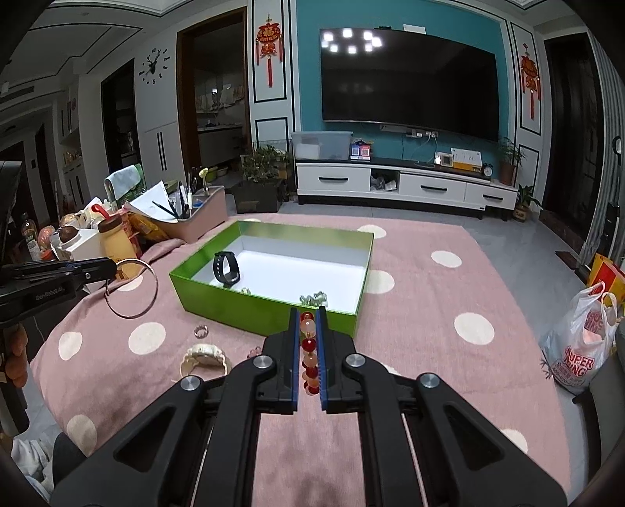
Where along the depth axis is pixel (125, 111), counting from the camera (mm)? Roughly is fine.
It's roughly 2626 mm from the lens.
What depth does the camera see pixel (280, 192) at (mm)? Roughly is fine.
Approximately 1982 mm.
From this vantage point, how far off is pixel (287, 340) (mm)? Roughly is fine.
89 mm or so.
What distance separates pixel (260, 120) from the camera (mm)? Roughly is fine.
About 2015 mm.
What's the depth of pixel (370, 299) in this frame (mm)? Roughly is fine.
Looks like 370 mm.
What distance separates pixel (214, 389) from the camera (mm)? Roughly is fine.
I'd estimate 63 mm.
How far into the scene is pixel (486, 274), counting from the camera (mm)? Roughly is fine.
Roughly 398 mm.
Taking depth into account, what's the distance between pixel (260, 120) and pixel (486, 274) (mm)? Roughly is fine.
My estimate is 2239 mm.
